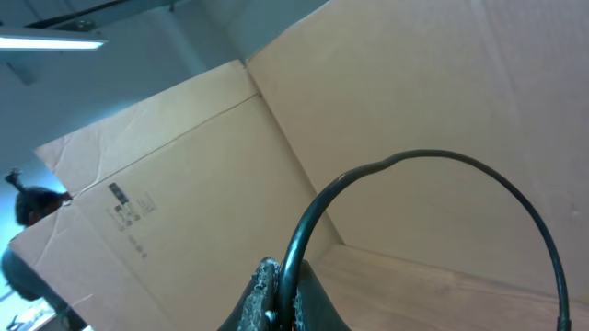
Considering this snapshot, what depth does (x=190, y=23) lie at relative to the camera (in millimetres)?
4135

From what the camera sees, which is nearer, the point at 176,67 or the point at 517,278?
the point at 517,278

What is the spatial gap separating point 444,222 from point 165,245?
77.0 centimetres

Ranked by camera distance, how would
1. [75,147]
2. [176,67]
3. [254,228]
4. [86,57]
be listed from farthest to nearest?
[176,67] → [86,57] → [254,228] → [75,147]

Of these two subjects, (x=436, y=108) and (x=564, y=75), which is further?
(x=436, y=108)

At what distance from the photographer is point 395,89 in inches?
24.53

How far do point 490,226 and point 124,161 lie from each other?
942mm

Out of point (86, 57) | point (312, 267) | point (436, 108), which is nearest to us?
point (436, 108)

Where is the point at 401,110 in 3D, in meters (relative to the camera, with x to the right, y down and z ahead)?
(0.235, -0.114, 0.639)

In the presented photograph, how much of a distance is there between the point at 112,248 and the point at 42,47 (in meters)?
3.10

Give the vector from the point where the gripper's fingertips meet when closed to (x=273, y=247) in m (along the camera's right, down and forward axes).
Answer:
(-0.066, 0.268, 0.984)

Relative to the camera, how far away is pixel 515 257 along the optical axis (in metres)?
0.63

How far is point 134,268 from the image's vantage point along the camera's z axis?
2.743 ft

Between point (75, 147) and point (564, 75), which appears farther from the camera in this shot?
point (75, 147)

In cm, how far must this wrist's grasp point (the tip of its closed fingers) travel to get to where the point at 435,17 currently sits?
53.7

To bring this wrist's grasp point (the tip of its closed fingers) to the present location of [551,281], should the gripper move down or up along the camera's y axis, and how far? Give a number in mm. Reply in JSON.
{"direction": "down", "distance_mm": 205}

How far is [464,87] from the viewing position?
0.52 m

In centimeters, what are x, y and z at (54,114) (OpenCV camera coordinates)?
(-263.2, -55.1, 327.9)

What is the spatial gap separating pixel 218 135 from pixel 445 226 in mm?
728

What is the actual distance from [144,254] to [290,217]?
1.645 ft

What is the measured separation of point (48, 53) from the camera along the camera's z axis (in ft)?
10.84

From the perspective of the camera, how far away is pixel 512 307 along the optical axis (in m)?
0.64

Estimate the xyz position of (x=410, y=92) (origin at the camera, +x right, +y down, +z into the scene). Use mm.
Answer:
(239, -144, 599)

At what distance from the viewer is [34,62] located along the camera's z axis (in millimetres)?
3235

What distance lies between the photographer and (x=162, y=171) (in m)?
0.90

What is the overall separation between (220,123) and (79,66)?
3.44m

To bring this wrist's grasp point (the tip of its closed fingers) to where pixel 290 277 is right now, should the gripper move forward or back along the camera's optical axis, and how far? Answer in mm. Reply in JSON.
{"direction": "back", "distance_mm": 17}
